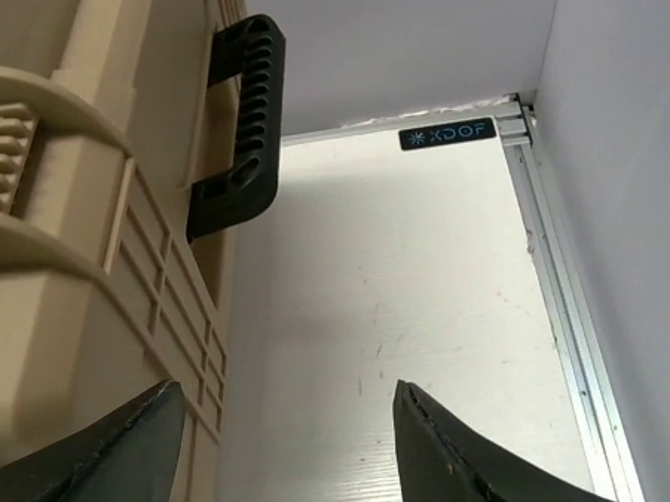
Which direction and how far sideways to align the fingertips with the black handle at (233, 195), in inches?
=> 1.2 in left
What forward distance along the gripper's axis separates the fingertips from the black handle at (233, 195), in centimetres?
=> ~13.8 cm
